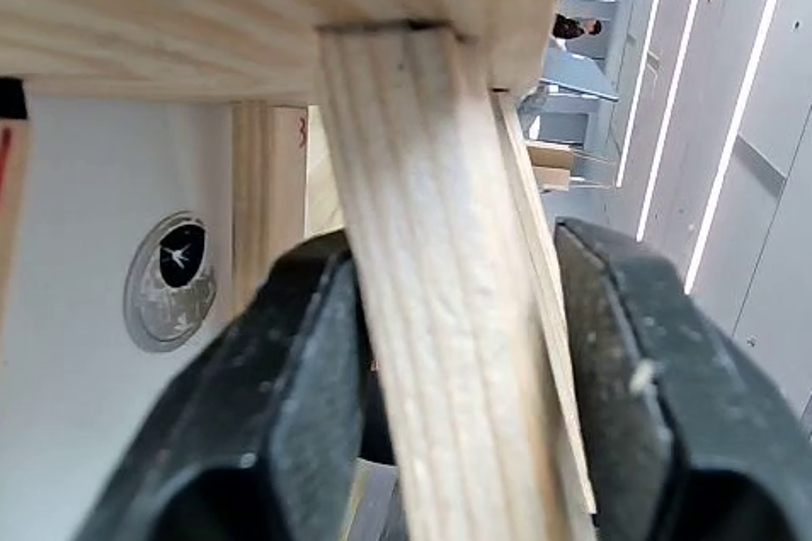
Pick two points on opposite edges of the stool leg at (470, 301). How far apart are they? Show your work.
Physical size ≈ 2.4 cm
Opposite edges: (366, 322), (531, 289)
Apparent size = √((531 - 366)² + (322 - 289)²) = 168 px
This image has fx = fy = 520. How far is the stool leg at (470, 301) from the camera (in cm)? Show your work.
Distance = focal length × physical size / apparent size = 520 × 2.4 / 168 = 7.4 cm
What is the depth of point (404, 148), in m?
0.07
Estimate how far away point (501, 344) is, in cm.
7.3
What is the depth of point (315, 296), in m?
0.07
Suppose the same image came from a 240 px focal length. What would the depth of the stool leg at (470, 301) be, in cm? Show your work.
Distance = focal length × physical size / apparent size = 240 × 2.4 / 168 = 3.4 cm
